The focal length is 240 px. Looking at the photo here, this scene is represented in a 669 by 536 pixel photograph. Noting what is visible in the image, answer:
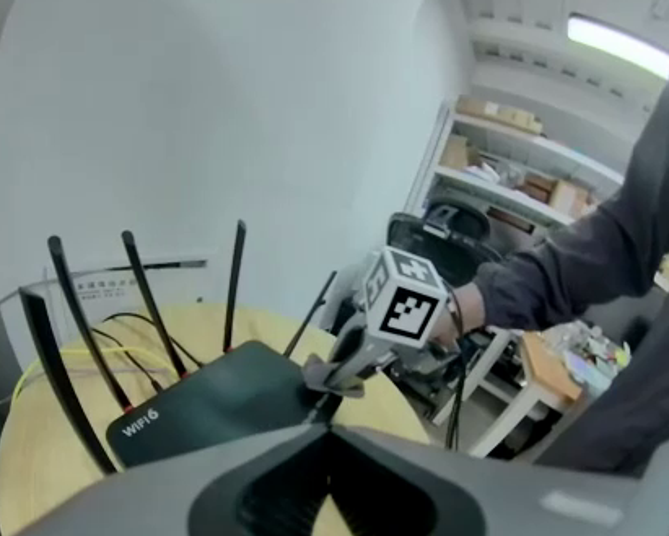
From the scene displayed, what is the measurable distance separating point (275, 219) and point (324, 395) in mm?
490

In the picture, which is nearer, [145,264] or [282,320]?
[145,264]

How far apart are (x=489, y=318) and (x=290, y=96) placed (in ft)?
1.997

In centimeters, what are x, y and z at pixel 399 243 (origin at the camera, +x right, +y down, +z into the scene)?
(28.5, -11.1, 107.5)

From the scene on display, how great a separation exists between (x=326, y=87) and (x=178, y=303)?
657mm

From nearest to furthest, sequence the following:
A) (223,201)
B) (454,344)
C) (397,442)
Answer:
(397,442) < (454,344) < (223,201)

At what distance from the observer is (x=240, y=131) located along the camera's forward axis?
47.1 cm

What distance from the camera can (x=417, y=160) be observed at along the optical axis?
5.495 ft

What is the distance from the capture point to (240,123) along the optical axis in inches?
18.22

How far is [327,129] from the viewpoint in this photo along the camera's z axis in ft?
2.266

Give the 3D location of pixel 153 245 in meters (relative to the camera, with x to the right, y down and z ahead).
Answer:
(-0.335, -0.054, 0.401)

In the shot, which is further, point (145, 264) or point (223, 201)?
point (223, 201)

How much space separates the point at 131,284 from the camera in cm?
36.9

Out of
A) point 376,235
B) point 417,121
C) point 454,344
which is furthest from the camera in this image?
point 376,235

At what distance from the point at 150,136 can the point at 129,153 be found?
46mm

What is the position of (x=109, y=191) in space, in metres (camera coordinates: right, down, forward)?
(-0.354, -0.139, 0.310)

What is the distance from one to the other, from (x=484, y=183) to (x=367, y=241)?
94.1cm

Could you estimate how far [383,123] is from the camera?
3.142 ft

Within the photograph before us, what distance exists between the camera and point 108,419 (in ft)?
0.603

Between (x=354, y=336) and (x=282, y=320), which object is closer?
(x=354, y=336)

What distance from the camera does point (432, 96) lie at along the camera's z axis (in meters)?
1.382

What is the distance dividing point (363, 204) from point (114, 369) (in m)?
1.218

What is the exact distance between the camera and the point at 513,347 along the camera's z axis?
2.042m
